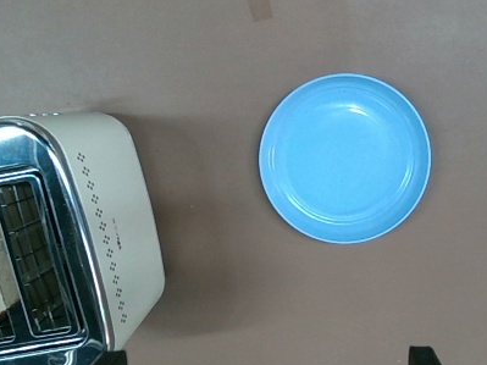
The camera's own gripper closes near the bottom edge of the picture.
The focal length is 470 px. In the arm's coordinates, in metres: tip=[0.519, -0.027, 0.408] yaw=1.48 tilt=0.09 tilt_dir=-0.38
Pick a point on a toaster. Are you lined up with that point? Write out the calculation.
Toaster: pixel (55, 181)
Where the gripper would land: (302, 170)
Offset right in the image ≈ -0.203 m
Offset up in the image ≈ 0.023 m (as if seen from straight overhead; perspective puts the point's pixel below the landing spot)
Image right, in the arm's axes = (cos(yaw), sin(yaw)) = (cos(1.48), sin(1.48)) = (0.091, 0.996)
Image up, in the arm's axes = (-sin(yaw), cos(yaw)) = (-0.996, 0.091)
Move = offset right × image right + offset up × image up = -0.203 × (0.091, 0.996) + 0.023 × (-0.996, 0.091) = (-0.041, -0.200) m
Goal = tip + move = (0.519, -0.027) + (-0.041, -0.200) = (0.478, -0.227) m
Distance to move = √((-0.041)² + (-0.200)²) = 0.204 m
Lined up (within 0.02 m)? 0.204 ≥ 0.02, so no
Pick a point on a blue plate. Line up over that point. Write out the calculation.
Blue plate: pixel (344, 147)
Where the gripper would land: (302, 170)
Offset right in the image ≈ 0.052 m
Offset up in the image ≈ 0.028 m
Image right, in the arm's axes = (cos(yaw), sin(yaw)) = (cos(1.48), sin(1.48)) = (0.091, 0.996)
Image up, in the arm's axes = (-sin(yaw), cos(yaw)) = (-0.996, 0.091)
Move = offset right × image right + offset up × image up = 0.052 × (0.091, 0.996) + 0.028 × (-0.996, 0.091) = (-0.023, 0.054) m
Goal = tip + move = (0.519, -0.027) + (-0.023, 0.054) = (0.496, 0.027) m
Distance to move = √((-0.023)² + 0.054²) = 0.059 m
Lined up to begin with (within 0.02 m)? 0.059 ≥ 0.02, so no
